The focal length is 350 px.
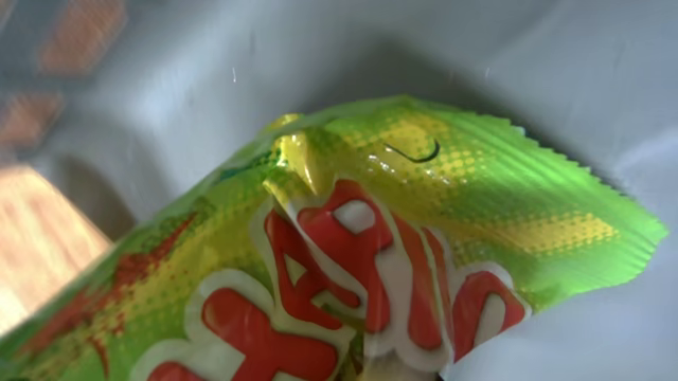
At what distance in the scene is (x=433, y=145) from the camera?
0.379 feet

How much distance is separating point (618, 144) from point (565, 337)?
85mm

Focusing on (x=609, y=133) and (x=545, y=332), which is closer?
(x=609, y=133)

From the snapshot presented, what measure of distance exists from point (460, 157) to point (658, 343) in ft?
0.35

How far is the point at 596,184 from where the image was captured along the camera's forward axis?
11.2cm

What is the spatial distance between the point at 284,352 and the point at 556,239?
0.10 metres

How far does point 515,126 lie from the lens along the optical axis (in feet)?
0.38

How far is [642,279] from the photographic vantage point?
125mm

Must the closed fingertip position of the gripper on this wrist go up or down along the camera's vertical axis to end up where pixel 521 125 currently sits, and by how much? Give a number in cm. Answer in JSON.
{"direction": "up", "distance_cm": 5.6}

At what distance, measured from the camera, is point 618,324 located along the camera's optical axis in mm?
135

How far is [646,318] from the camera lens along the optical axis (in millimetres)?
130

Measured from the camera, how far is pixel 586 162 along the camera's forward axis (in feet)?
0.38

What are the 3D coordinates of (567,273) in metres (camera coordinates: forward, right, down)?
(0.120, 0.080, 0.029)

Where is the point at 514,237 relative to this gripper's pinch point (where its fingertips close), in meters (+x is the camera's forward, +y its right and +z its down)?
(0.021, 0.060, -0.018)

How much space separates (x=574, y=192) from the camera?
0.372ft

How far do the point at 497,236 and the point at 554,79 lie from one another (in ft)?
0.18

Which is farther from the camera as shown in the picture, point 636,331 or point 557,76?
point 636,331

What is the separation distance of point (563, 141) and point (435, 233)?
53mm

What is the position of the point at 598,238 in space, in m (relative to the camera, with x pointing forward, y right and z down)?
(0.117, 0.088, 0.016)

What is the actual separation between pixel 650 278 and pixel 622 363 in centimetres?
4.2

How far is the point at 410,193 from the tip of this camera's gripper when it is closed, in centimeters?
4.5

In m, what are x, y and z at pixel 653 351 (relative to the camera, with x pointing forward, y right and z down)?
(0.132, 0.121, 0.062)

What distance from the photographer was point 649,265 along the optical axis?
0.399 ft
